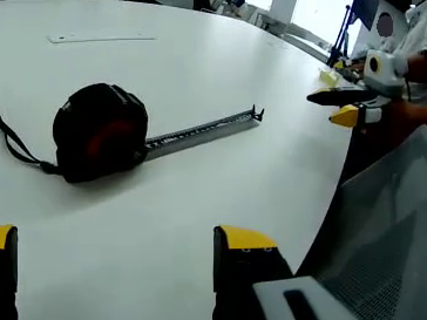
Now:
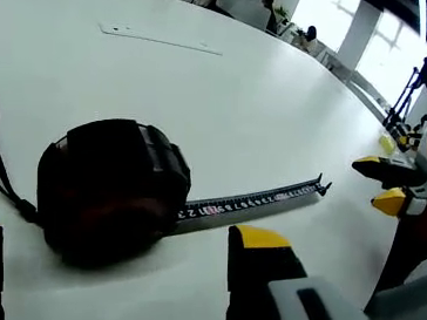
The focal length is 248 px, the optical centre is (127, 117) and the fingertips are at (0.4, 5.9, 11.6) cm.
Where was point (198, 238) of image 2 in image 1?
[165, 160]
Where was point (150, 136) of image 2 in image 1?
[118, 89]
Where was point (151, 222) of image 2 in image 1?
[130, 142]
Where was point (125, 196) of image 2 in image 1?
[112, 121]
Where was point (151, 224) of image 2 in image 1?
[130, 144]
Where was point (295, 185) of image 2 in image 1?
[233, 116]
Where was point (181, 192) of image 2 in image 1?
[144, 117]
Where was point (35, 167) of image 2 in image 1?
[50, 131]
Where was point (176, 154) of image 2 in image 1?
[135, 97]
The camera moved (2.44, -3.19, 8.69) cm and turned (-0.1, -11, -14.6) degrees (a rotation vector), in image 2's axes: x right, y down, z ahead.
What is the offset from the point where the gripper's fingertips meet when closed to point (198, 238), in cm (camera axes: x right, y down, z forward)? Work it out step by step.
Same point in image 1: (165, 160)
Lens distortion: too large to triangulate
Depth ≈ 17.1 cm
Right of the camera ≈ 5.5 cm
Down from the camera ≈ 9.5 cm
From the fingertips = (right, down, depth) − fingertips = (5.5, 9.5, 17.1) − (0.4, 5.9, 11.6) = (5.1, 3.6, 5.5) cm
Is that point where the fingertips would close? no
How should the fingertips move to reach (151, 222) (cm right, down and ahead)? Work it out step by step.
Same point in image 1: (130, 142)
Lens distortion: too large to triangulate
Depth ≈ 12.7 cm
Right of the camera ≈ 1.3 cm
Down from the camera ≈ 5.8 cm
From the fingertips = (right, down, depth) − fingertips = (1.3, 5.8, 12.7) − (0.4, 5.9, 11.6) = (0.9, -0.1, 1.1) cm
Is that point where the fingertips would close? maybe
